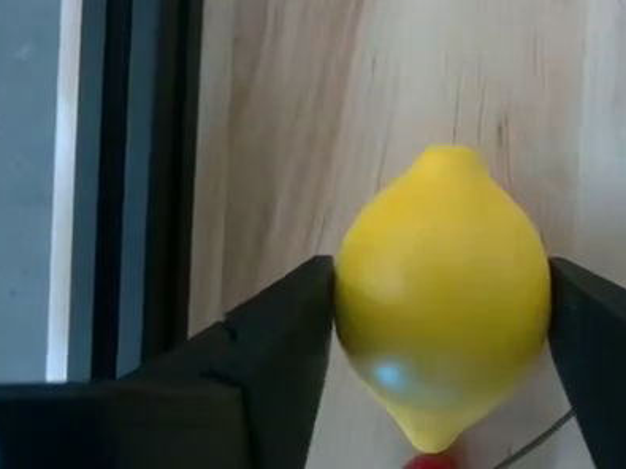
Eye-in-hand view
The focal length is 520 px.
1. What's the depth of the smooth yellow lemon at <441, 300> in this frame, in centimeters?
8.9 cm.
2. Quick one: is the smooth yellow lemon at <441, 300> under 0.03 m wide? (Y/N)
N.
